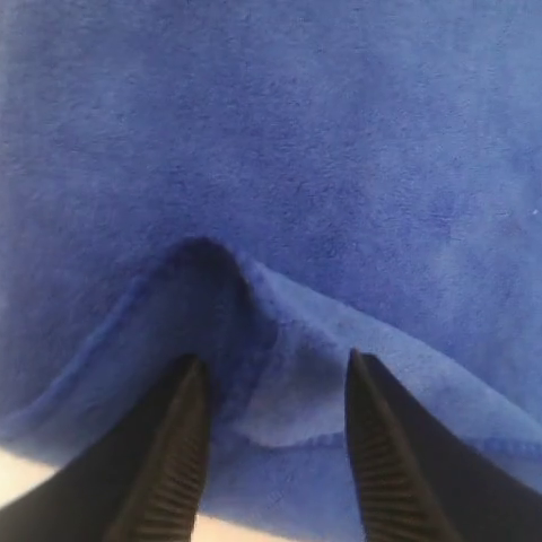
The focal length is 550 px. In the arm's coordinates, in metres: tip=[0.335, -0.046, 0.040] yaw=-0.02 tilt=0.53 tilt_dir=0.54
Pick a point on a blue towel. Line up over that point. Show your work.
Blue towel: at (267, 186)
Going straight down, the gripper lands at: (253, 378)
Gap right in the image ≈ 0.007 m
Gap up in the image ≈ 0.045 m
Image right, in the arm's axes = (cos(yaw), sin(yaw)) = (cos(-0.02), sin(-0.02)) = (1.000, -0.020)
Image up, in the arm's axes = (-sin(yaw), cos(yaw)) = (0.020, 1.000)
Move = gap right · image right + gap up · image up = 0.007 · (1.000, -0.020) + 0.045 · (0.020, 1.000) = (0.008, 0.045) m
Goal = tip + move = (0.335, -0.046) + (0.008, 0.045) = (0.343, -0.001) m
Distance to move = √(0.008² + 0.045²) = 0.046 m
Already lined up (within 0.02 m)? 0.046 ≥ 0.02, so no
